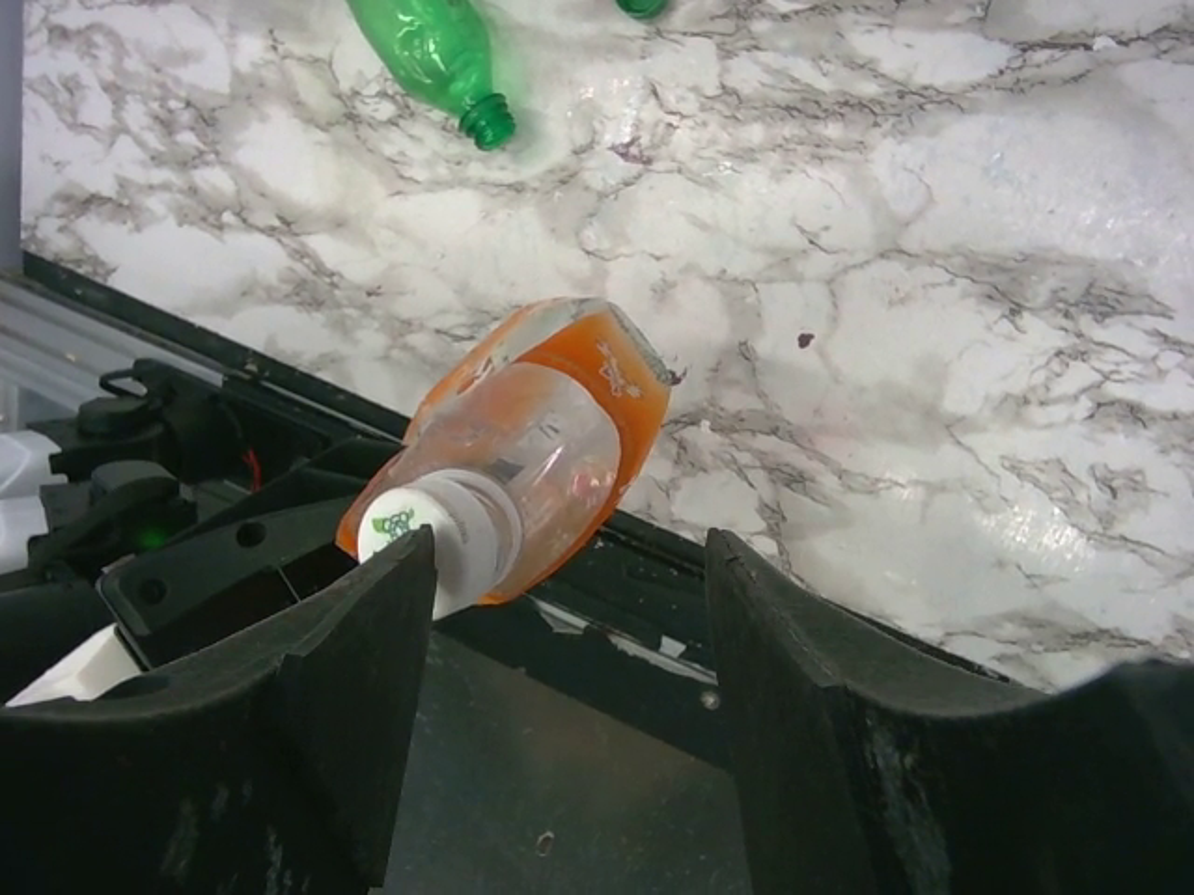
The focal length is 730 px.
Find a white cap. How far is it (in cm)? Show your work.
Pixel: (471, 513)
Edge pixels: (387, 491), (503, 578)
Size in the image = sqrt((503 - 387)**2 + (578 - 491)**2) = 145 px
Actual size ~ 3.1 cm
Distance from the camera = focal length * actual size / size in the image = 730 * 3.1 / 145 = 15.6 cm
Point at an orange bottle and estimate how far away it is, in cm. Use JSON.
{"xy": [532, 437], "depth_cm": 18.7}
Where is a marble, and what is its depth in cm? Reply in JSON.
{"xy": [898, 224], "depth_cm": 38.0}
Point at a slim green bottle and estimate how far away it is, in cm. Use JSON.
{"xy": [433, 41], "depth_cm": 39.6}
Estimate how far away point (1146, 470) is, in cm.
36.4
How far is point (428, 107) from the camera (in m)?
0.46
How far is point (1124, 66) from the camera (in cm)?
33.2
